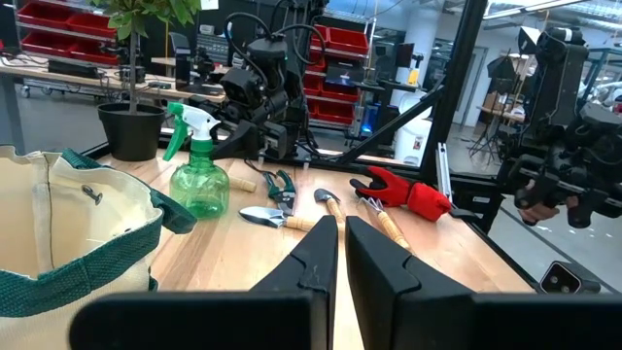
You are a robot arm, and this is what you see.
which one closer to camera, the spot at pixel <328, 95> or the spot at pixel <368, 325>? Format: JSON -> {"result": "spot at pixel <368, 325>"}
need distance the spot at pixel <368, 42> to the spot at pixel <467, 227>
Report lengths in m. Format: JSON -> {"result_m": 4.6}
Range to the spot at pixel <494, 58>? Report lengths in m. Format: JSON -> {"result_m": 5.2}
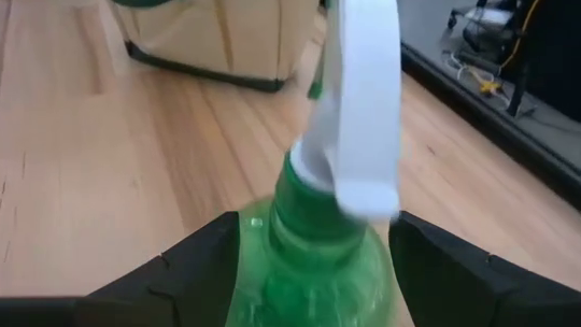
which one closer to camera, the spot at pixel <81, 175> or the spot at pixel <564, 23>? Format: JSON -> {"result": "spot at pixel <81, 175>"}
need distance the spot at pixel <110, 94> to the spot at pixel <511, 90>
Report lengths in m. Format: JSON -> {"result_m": 2.4}
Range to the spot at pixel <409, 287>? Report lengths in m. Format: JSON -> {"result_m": 0.1}
